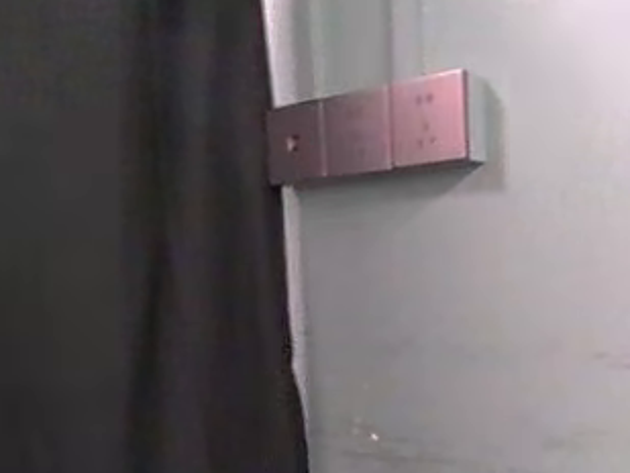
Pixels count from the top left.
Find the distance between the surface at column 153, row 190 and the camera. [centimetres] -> 89.8 cm.
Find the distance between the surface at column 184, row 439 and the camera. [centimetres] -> 90.5 cm.
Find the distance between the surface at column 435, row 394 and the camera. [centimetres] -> 84.1 cm.
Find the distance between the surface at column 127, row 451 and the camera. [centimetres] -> 87.8 cm.
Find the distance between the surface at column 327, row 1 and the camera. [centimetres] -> 92.6 cm.
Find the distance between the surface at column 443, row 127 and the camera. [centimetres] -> 79.0 cm.
